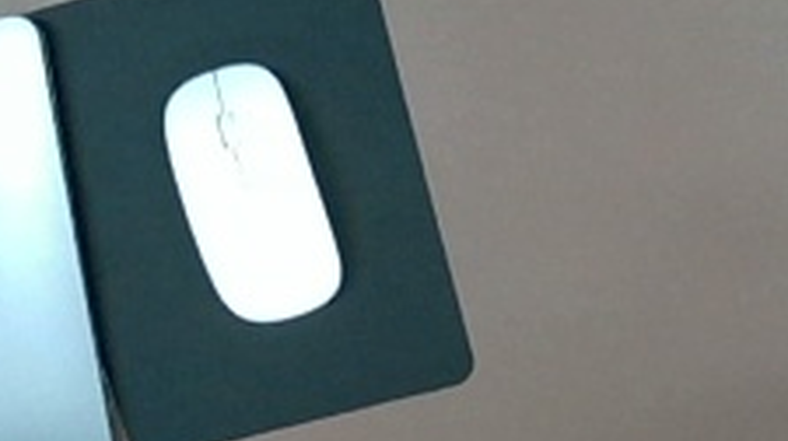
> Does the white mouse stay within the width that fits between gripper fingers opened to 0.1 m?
yes
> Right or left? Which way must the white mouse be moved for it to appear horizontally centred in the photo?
right
